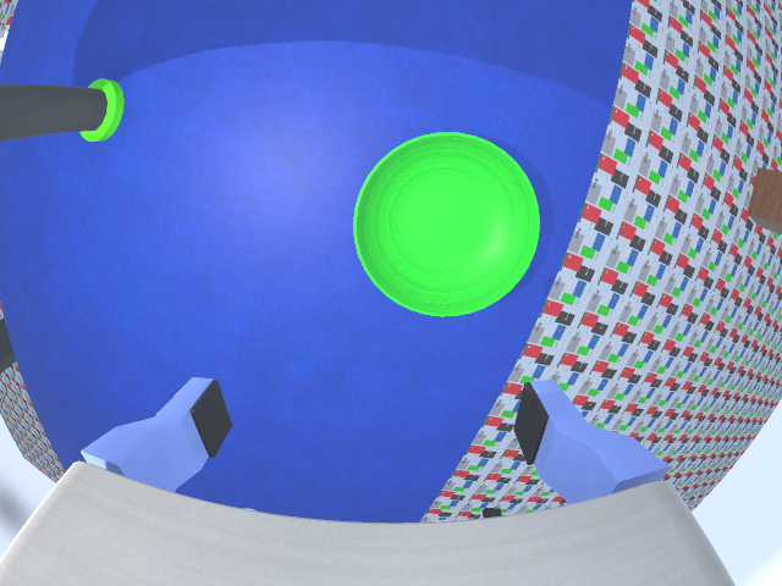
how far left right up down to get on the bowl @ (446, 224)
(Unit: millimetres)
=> right: 65; up: 16
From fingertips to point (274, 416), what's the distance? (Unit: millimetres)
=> 448
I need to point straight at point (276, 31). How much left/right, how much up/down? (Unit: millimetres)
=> left: 125; up: 248
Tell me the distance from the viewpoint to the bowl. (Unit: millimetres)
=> 369
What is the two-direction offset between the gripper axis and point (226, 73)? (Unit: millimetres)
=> left: 187; up: 204
